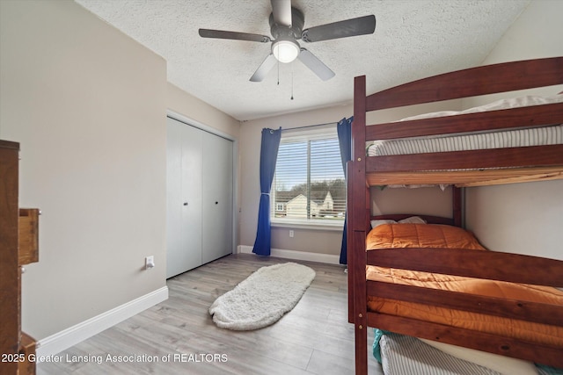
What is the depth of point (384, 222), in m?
2.60
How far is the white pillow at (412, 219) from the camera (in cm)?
248.8
